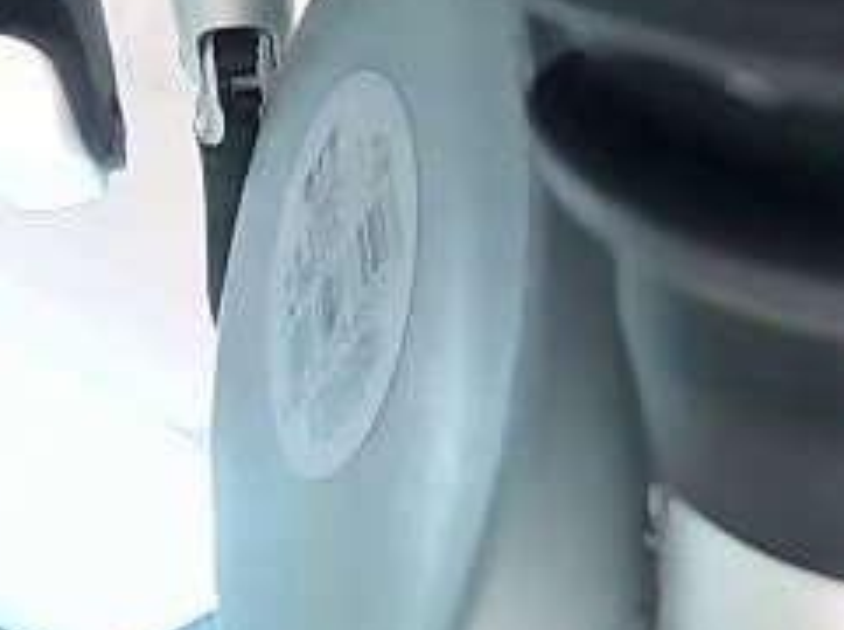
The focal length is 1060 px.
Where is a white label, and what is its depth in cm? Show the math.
Pixel: (344, 246)
Opposite edges: (328, 475), (358, 74)
Apparent span = √((358 − 328)² + (475 − 74)²) = 402 px
Physical span ≈ 3.7 cm
Distance from the camera = focal length × physical span / apparent span = 1060 × 3.7 / 402 = 9.8 cm
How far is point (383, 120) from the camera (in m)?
0.093
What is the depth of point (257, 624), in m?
0.103
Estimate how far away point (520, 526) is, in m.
0.076
